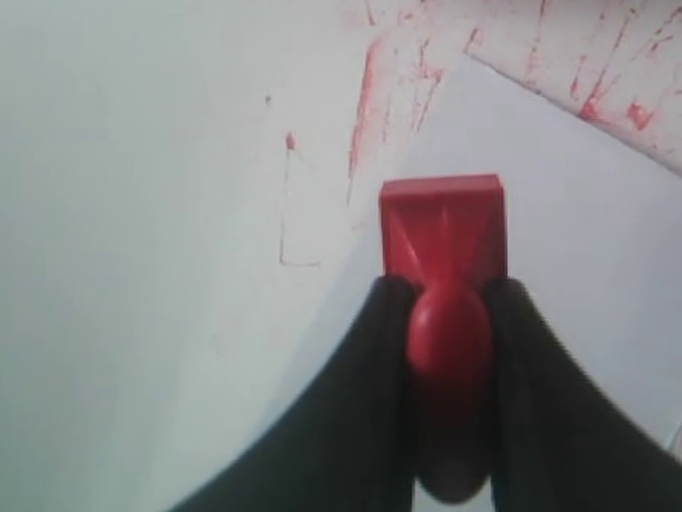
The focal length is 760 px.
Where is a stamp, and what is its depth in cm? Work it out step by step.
Location: (442, 224)
Edge pixels: (440, 179), (459, 501)
Apparent size = √((459 - 440)² + (501 - 179)²) = 323 px
True size ≈ 4.5 cm
Depth = focal length · true size / apparent size = 760 · 4.5 / 323 = 10.6 cm
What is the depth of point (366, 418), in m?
0.08
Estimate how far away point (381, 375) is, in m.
0.09
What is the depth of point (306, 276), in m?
0.23
